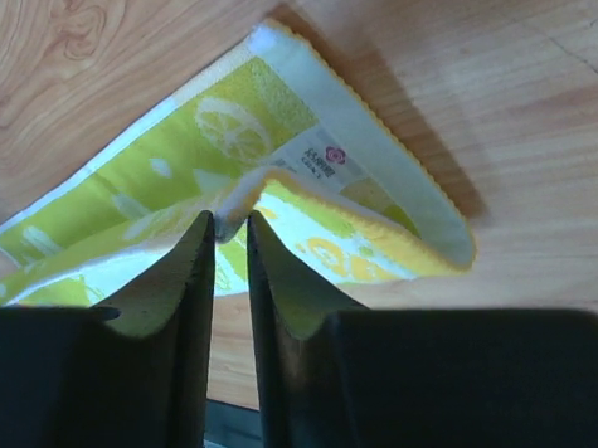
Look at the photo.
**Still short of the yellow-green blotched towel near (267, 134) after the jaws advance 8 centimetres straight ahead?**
Nope

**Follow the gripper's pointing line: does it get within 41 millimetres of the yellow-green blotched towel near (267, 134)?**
Yep

